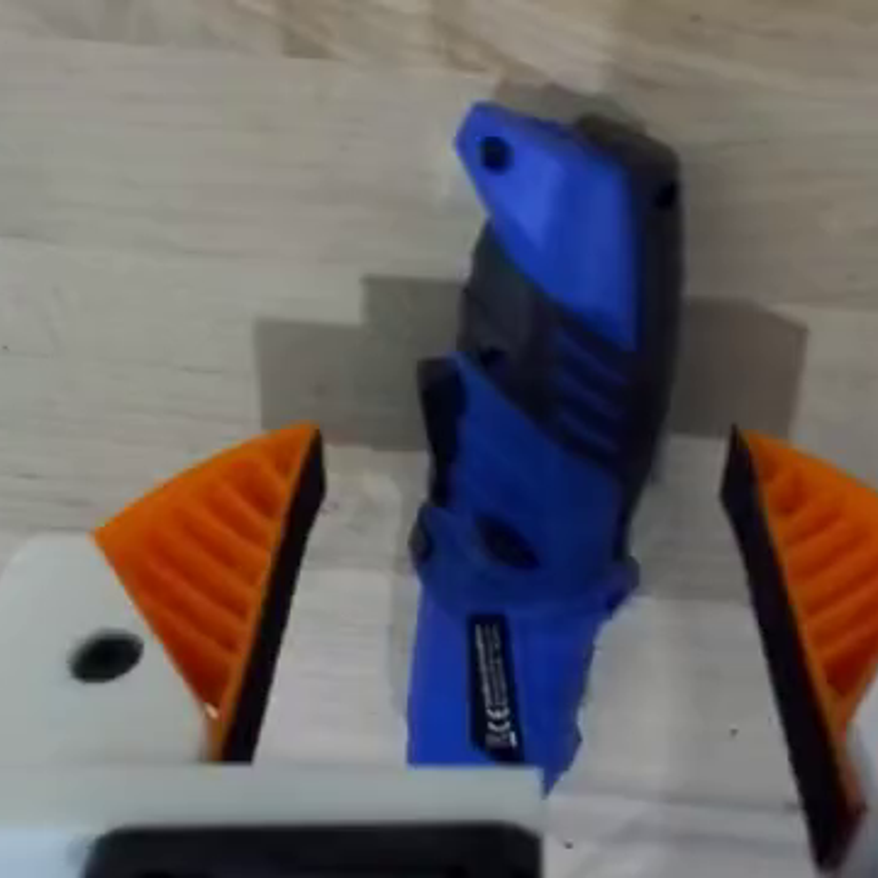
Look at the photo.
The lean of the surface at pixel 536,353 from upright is 75°.
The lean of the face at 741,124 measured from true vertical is 90°.
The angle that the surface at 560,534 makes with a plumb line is 80°.
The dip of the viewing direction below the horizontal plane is 58°.
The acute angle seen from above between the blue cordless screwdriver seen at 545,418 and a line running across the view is 88°.
